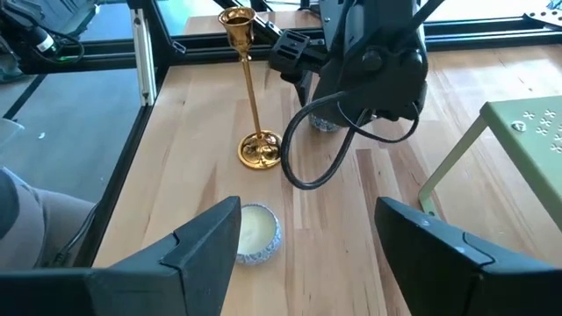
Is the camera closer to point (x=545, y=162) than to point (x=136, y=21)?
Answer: Yes
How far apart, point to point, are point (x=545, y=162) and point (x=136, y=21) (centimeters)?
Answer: 54.3 centimetres
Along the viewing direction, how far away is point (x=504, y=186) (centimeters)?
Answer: 34.6 centimetres
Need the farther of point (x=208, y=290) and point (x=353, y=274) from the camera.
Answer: Point (x=353, y=274)
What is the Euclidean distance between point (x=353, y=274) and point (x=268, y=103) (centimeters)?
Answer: 28.3 centimetres
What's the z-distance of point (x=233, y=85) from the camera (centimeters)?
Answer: 49.0 centimetres
